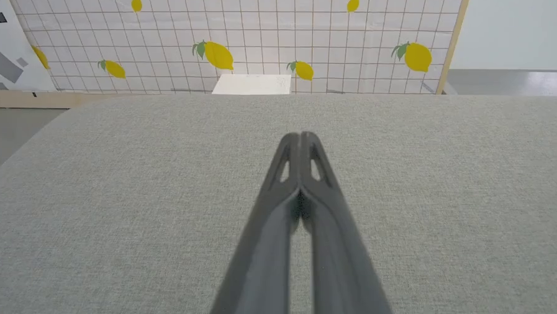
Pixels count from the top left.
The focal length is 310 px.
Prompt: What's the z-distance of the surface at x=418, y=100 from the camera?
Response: 39.5 cm

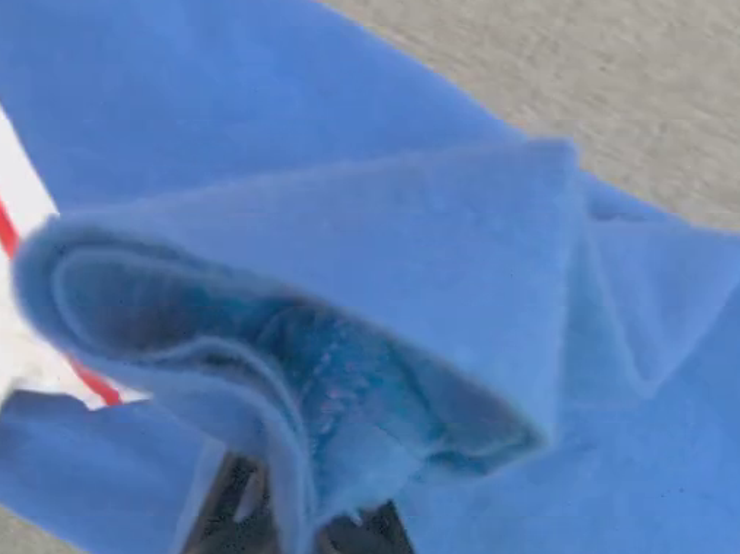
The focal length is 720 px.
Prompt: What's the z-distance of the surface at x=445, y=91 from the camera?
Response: 17.9 cm

